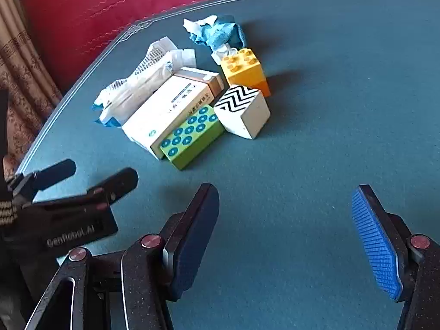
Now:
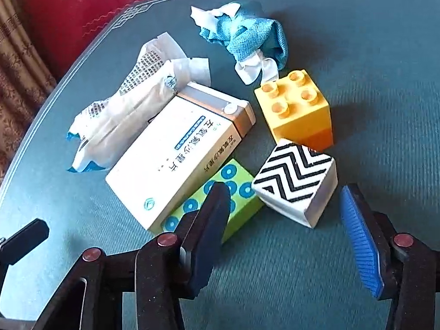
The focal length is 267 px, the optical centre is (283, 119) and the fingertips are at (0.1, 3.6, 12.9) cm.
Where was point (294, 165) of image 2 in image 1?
[238, 95]
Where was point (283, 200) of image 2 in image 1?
[230, 112]
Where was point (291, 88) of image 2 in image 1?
[240, 58]
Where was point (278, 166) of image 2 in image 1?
[229, 97]
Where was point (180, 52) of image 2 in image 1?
[176, 48]
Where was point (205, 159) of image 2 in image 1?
[189, 105]
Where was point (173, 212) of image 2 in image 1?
[168, 136]
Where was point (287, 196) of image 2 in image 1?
[232, 109]
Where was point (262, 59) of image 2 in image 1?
[228, 48]
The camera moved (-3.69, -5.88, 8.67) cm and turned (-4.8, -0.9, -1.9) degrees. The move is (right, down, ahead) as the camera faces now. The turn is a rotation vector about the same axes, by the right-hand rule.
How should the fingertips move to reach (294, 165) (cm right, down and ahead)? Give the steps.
In image 1: (238, 95)
Lens distortion: small
Without the rotation = (238, 95) rotated by (4.8, 0.9, 1.9) degrees = (243, 71)
Shift in y = 71 - 165 = -94 px
Pixels from centre = 71 - 119 = -48 px
Depth = (focal length * move down - pixels from centre * move ahead) / shift = (267 * (-5.88) - (-48) * 8.67) / (-94) = (-1569.96 - (-416.16)) / (-94) = -1153.8 / (-94) = 12.3 cm
Right of the camera = (x - centre x) * depth / focal length = (294 - 283) * 12.3 / 267 = 0.5 cm
Down from the camera = (y - centre y) * depth / focal length = (165 - 119) * 12.3 / 267 = 2.1 cm
Offset = (right, down, depth) - fingertips = (0.5, 2.1, 12.3) - (0.1, 3.6, 12.9) = (0.4, -1.5, -0.6) cm
Would closing now pinch that exact spot? maybe
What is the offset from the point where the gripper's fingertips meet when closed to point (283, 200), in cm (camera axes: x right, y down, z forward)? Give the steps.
In image 1: (230, 112)
Lens distortion: small
Without the rotation = (230, 112) rotated by (4.8, 0.9, 1.9) degrees = (235, 88)
Shift in y = 88 - 200 = -112 px
Pixels from centre = 88 - 119 = -31 px
Depth = (focal length * move down - pixels from centre * move ahead) / shift = (267 * (-5.88) - (-31) * 8.67) / (-112) = (-1569.96 - (-268.77)) / (-112) = -1301.19 / (-112) = 11.6 cm
Right of the camera = (x - centre x) * depth / focal length = (283 - 283) * 11.6 / 267 = 0.0 cm
Down from the camera = (y - centre y) * depth / focal length = (200 - 119) * 11.6 / 267 = 3.5 cm
Offset = (right, down, depth) - fingertips = (0.0, 3.5, 11.6) - (0.1, 3.6, 12.9) = (-0.1, -0.1, -1.3) cm
Would closing now pinch that exact spot? yes
